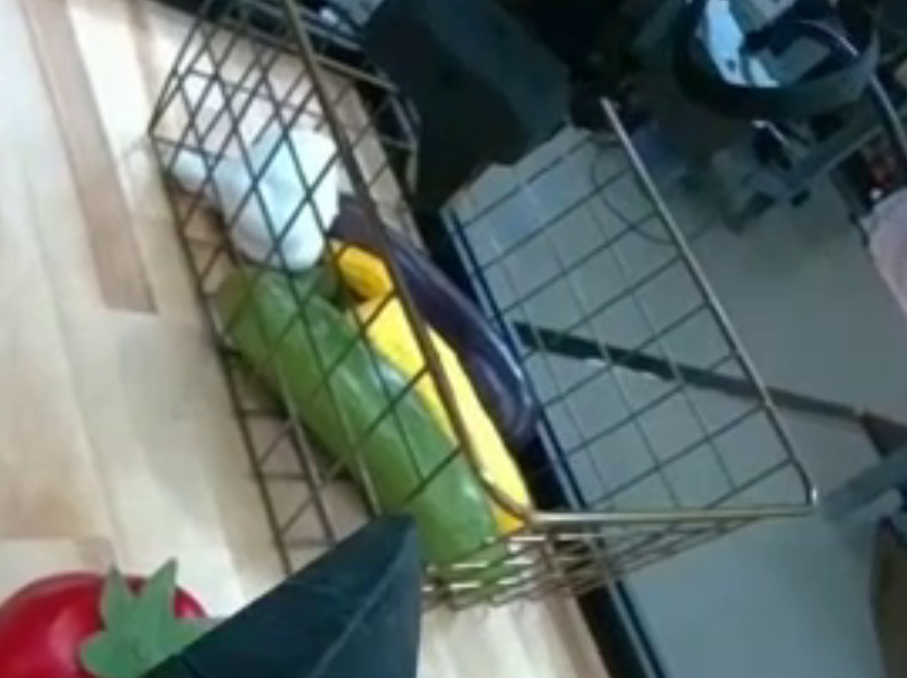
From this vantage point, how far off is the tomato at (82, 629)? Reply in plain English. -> Measured from the camera, the tomato at (82, 629) is 0.261m away.
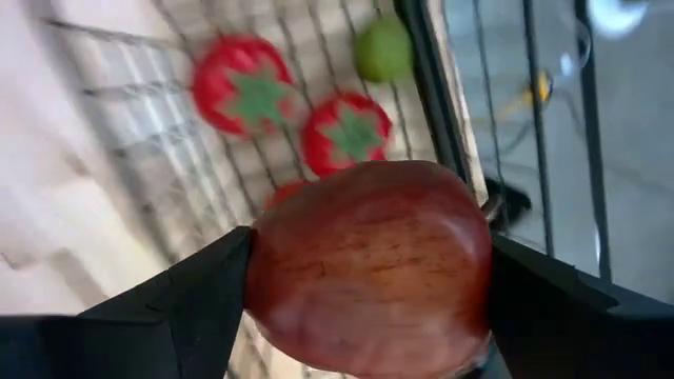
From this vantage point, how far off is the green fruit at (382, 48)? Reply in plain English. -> Measured from the camera, the green fruit at (382, 48) is 0.252m away.
